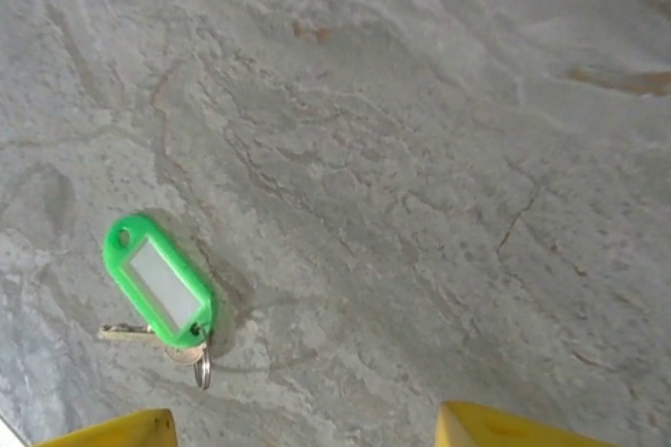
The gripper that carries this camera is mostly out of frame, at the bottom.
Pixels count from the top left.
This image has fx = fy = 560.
If the gripper moves 10 cm in the direction it points, is it still short of the green plastic tag at (x=158, y=281), or not?
Answer: No
Along the gripper's forward direction, how far do the fingertips have left to the thin silvery key at (x=126, y=331) in centimeters? No need to be exact.
Answer: 8 cm
Is the pointing axis of your fingers within 2.8 cm of the thin silvery key at (x=126, y=331)?
Answer: No
Tell me if the green plastic tag at (x=158, y=281) is further right than the fingers.
Answer: No
